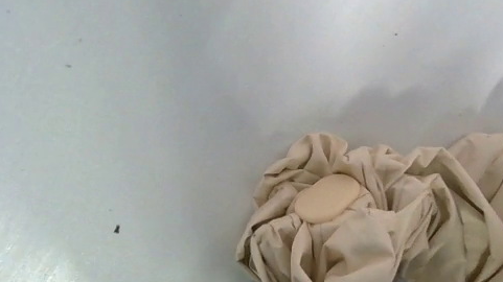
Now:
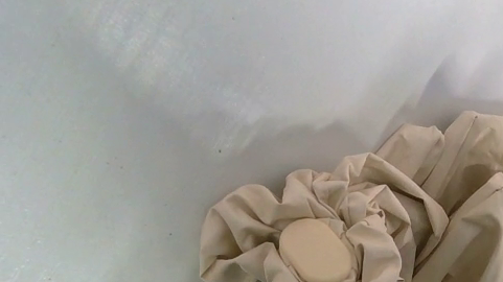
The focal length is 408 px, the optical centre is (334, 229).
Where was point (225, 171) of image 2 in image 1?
out of view
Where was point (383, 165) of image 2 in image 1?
moved
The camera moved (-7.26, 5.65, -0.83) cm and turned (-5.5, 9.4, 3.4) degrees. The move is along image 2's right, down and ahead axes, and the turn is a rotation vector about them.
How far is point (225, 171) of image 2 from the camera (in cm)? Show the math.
In image 1: out of view, so can't triangulate
Estimated depth ≈ 11.7 cm
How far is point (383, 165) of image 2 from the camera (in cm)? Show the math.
In image 1: it moved, so can't triangulate
Estimated depth ≈ 14.4 cm
